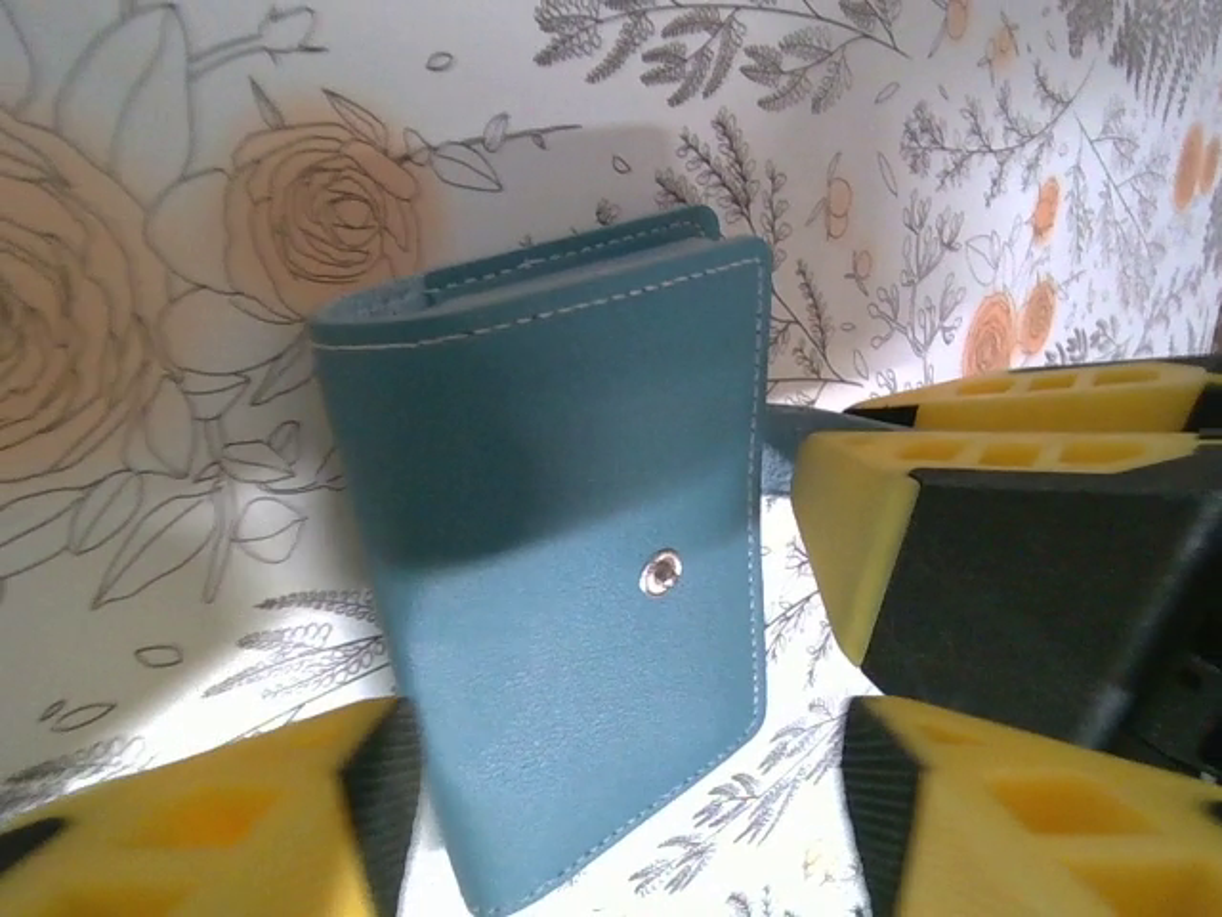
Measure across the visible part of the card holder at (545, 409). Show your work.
Physical size ≈ 10.7 cm
Edge pixels: (526, 248), (668, 799)
Size in pixels = √((668 − 526)² + (799 − 248)²) = 569 px
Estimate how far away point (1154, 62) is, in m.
0.295
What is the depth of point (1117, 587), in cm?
9.3
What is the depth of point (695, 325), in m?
0.113
